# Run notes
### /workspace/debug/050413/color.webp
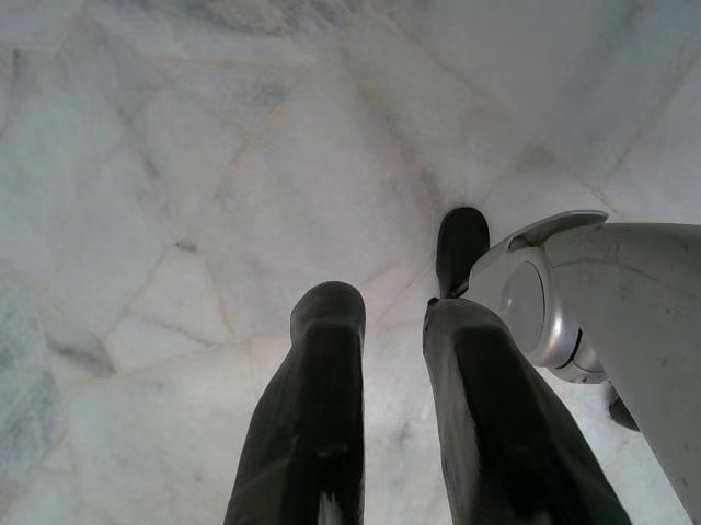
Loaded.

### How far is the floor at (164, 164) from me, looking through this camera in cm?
63.7cm

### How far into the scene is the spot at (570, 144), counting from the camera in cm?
58.7cm

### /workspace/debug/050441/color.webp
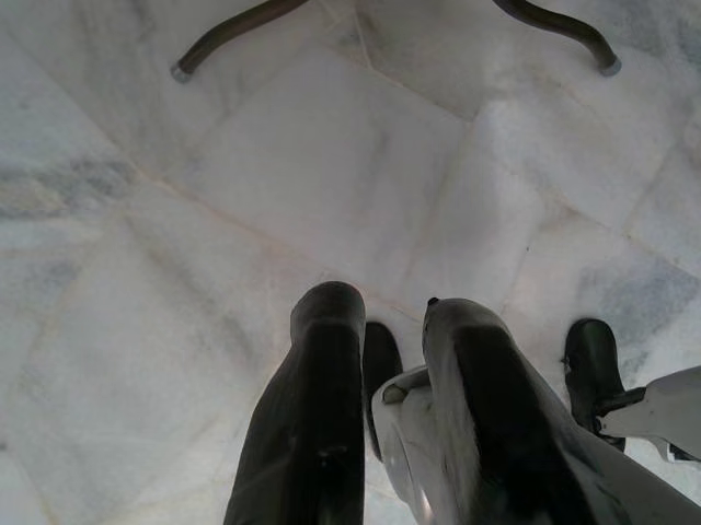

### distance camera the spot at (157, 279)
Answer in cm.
61.4cm

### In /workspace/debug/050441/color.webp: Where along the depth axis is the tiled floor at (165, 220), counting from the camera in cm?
61.7cm

